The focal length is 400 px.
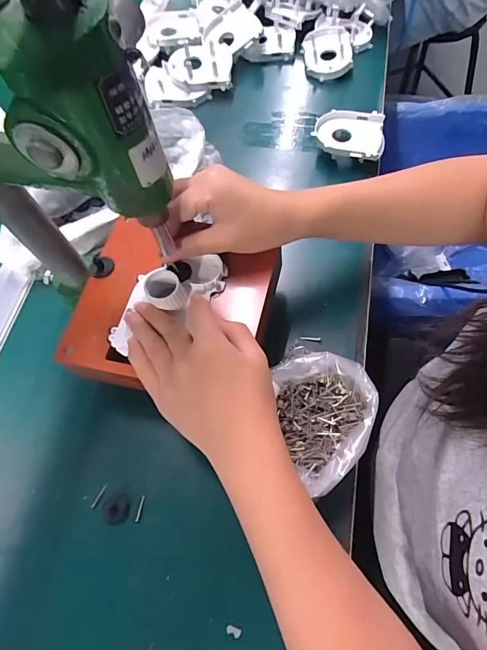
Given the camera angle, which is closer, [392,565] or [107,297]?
[107,297]

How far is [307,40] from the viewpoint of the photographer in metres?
0.552

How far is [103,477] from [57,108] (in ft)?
0.920

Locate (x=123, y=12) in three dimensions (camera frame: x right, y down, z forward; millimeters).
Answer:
(-65, -177, 240)

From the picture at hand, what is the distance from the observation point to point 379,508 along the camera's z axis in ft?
1.366

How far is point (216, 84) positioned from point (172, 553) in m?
0.539

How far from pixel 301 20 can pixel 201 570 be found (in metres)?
0.677

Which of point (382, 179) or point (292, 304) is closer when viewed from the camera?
point (382, 179)

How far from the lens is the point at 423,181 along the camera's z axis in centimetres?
33.5

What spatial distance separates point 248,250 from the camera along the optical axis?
33.0cm

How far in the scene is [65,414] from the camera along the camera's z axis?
38.7cm

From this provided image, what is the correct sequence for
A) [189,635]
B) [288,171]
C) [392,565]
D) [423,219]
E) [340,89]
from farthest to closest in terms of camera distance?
[340,89]
[288,171]
[392,565]
[423,219]
[189,635]

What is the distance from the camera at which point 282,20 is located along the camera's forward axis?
1.879 feet

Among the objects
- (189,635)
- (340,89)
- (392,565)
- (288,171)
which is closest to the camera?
(189,635)

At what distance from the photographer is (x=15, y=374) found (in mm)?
407

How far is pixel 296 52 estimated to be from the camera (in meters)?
0.565

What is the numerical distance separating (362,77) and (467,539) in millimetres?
574

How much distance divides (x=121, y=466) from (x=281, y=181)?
0.352m

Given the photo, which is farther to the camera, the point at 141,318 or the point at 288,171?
the point at 288,171

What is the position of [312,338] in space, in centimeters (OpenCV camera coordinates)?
(7.1, 1.3, 38.5)

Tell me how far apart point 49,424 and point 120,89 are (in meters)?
0.302

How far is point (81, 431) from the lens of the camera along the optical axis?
377mm

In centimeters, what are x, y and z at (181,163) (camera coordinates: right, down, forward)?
(-6.5, -18.1, 46.3)
